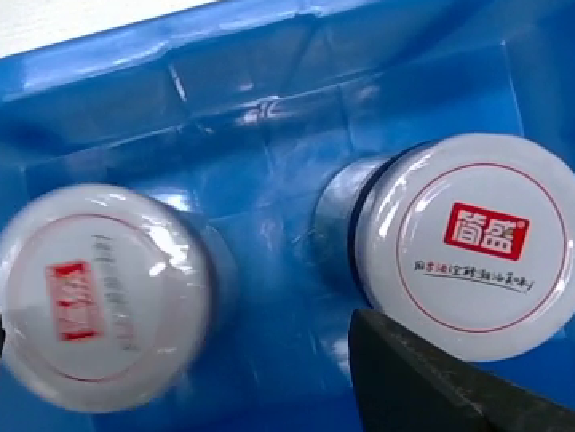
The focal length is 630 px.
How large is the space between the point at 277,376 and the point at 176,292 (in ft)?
0.374

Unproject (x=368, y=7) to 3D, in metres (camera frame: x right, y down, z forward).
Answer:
(0.019, -0.050, 0.158)

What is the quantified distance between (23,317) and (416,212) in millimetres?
108

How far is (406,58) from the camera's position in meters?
0.247

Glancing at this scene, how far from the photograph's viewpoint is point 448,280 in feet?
0.559

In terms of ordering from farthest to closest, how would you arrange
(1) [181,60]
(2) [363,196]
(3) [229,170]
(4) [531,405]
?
(3) [229,170], (2) [363,196], (1) [181,60], (4) [531,405]

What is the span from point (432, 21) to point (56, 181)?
0.506 ft

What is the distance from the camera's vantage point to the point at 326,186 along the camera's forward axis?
0.265 m

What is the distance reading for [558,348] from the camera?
0.883ft

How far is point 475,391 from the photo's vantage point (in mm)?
96

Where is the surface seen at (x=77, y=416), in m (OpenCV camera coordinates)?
(-0.085, 0.082, 0.242)

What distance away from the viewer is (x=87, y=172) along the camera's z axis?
25.3cm

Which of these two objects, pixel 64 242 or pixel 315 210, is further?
pixel 315 210

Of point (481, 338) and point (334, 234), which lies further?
point (334, 234)

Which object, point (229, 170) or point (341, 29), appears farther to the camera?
point (229, 170)

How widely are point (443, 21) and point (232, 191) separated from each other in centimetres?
10.5

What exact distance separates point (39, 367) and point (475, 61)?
0.670 ft

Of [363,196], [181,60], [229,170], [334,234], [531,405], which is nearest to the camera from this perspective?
[531,405]

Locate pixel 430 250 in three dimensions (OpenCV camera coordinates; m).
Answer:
(0.037, 0.009, 0.170)

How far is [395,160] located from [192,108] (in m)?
0.081

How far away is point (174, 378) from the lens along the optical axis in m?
0.166

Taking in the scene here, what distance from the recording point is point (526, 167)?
6.78 inches

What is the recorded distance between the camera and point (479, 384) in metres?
0.098
